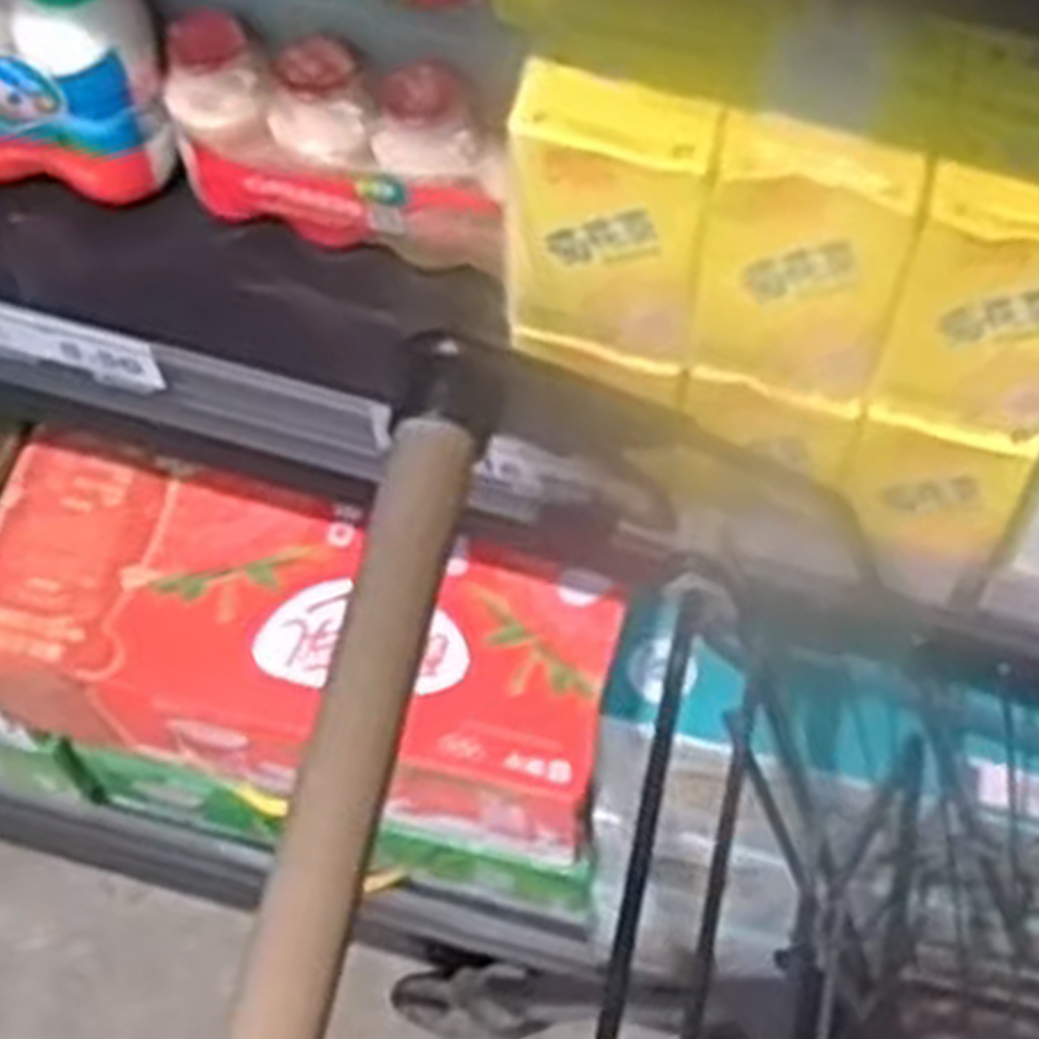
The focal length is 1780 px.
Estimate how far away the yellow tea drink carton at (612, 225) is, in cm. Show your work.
Edges: (634, 75), (586, 374)
True size ≈ 10.1 cm
Size in the image = sqrt((634 - 586)^2 + (374 - 75)^2) = 303 px
Depth = focal length * true size / size in the image = 1780 * 10.1 / 303 = 59.3 cm
